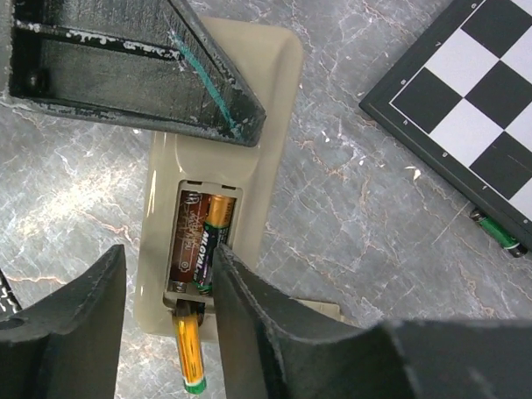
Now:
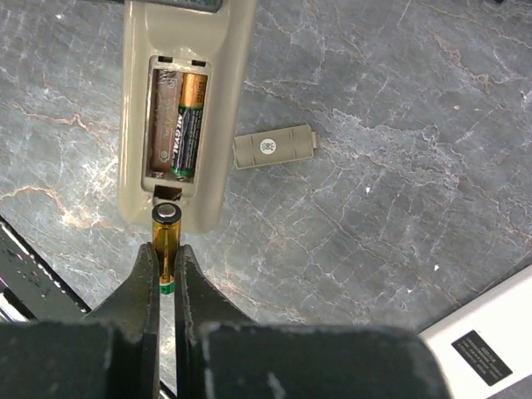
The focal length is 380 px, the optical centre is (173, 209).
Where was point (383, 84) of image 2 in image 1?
[409, 289]
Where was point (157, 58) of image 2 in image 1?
moved
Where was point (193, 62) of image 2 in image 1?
moved
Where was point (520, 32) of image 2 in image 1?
[523, 284]
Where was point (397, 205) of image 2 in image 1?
hidden
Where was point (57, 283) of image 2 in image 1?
hidden
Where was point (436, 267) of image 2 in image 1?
out of view
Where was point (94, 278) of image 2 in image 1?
hidden
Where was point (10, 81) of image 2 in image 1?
[68, 173]
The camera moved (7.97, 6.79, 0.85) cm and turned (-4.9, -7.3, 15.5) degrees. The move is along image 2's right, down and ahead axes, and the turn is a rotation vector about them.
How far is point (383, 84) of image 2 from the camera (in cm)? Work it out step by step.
Same point in image 1: (409, 289)
Lens distortion: small
Corrected for the turn = (409, 289) rotated by (4.9, 7.3, -15.5) degrees = (490, 184)
Parallax in x = 490 - 383 = 107 px
Pixels from centre = 490 - 173 = 317 px
Depth = (focal length * move right - pixels from centre * move ahead) / parallax = (380 * 7.97 - 317 * 0.85) / 107 = (3028.6 - 269.45) / 107 = 2759.15 / 107 = 25.8 cm
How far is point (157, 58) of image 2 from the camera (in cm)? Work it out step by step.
Same point in image 1: it moved, so can't triangulate
Estimated depth ~ 14.1 cm
